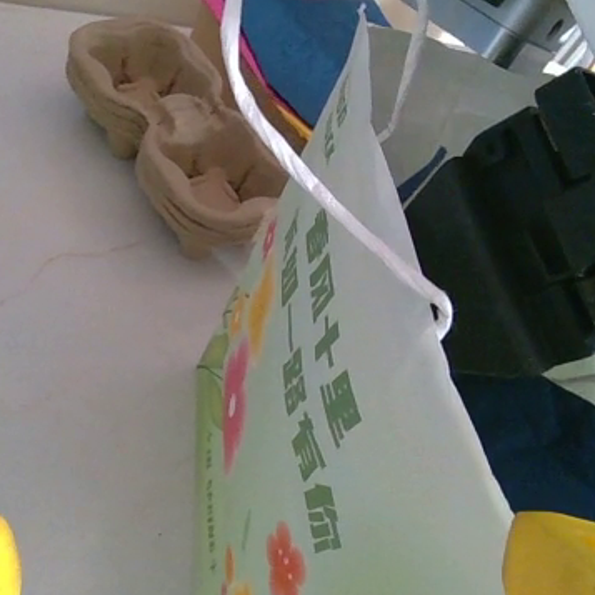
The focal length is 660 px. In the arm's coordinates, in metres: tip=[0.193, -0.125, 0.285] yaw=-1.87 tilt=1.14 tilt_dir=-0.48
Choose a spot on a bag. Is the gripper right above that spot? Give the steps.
Bag: pixel (354, 519)
Where the gripper would land: below the picture
Error right in the picture ≈ 0.056 m
Error up in the picture ≈ 0.035 m
Picture right, in the arm's axes = (cos(yaw), sin(yaw)) = (cos(-1.87), sin(-1.87)) = (-0.295, -0.956)
Picture up, in the arm's axes = (-sin(yaw), cos(yaw)) = (0.956, -0.295)
Move = error right * picture right + error up * picture up = 0.056 * (-0.295, -0.956) + 0.035 * (0.956, -0.295) = (0.017, -0.064) m
New position = tip + move = (0.193, -0.125) + (0.017, -0.064) = (0.210, -0.189) m
Distance to move = sqrt(0.017^2 + (-0.064)^2) = 0.066 m
Lined up (within 0.02 m)? 0.066 >= 0.02, so no
